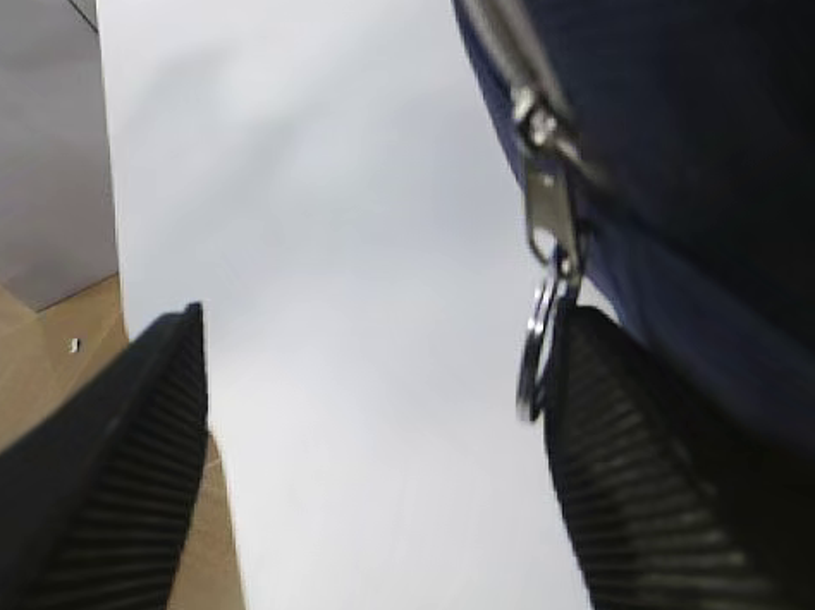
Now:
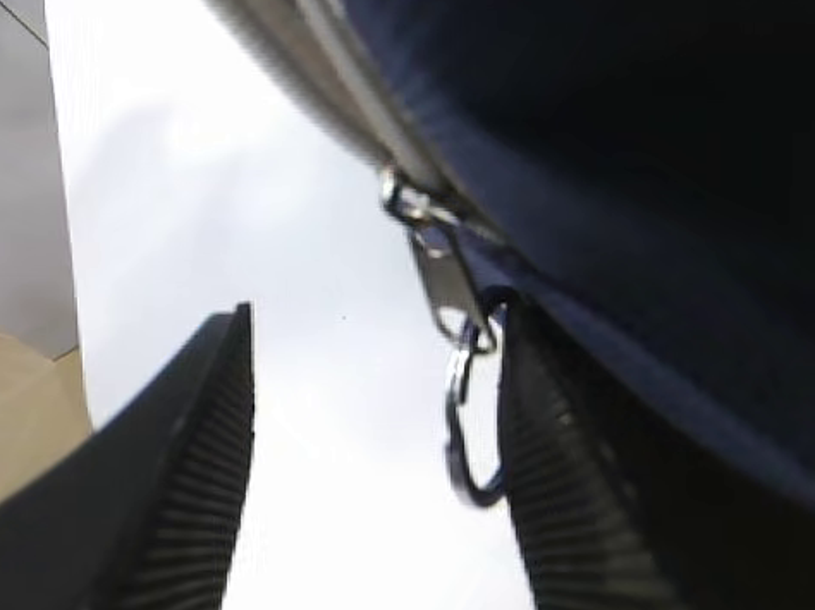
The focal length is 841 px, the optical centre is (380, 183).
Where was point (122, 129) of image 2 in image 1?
[169, 74]
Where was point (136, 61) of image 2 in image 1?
[186, 6]
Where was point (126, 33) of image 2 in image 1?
out of view
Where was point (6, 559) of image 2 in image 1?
on the gripper
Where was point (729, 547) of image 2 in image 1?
on the gripper
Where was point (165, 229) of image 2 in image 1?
[213, 176]
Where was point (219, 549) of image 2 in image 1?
on the gripper
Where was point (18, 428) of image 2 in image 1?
out of view
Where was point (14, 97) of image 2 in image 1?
[26, 41]
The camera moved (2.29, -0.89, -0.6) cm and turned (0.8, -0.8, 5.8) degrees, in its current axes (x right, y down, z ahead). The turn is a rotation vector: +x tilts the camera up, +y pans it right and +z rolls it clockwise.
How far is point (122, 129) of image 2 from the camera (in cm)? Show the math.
In image 1: (169, 74)
Lens distortion: small
Without the rotation = (169, 74) rotated by (-0.8, 0.8, -5.8) degrees = (172, 107)
Shift in x = 172 - 122 = 50 px
Pixels from centre = 172 - 380 = -208 px
Depth = (focal length * move right - pixels from centre * move ahead) / shift = (841 * 2.29 - (-208) * (-0.6)) / 50 = (1925.89 - 124.8) / 50 = 1801.09 / 50 = 36.0 cm
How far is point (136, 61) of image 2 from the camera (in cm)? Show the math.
In image 1: (186, 6)
Lens distortion: small
Without the rotation = (186, 6) rotated by (-0.8, 0.8, -5.8) degrees = (183, 39)
Shift in x = 183 - 136 = 47 px
Pixels from centre = 183 - 380 = -197 px
Depth = (focal length * move right - pixels from centre * move ahead) / shift = (841 * 2.29 - (-197) * (-0.6)) / 47 = (1925.89 - 118.2) / 47 = 1807.69 / 47 = 38.5 cm
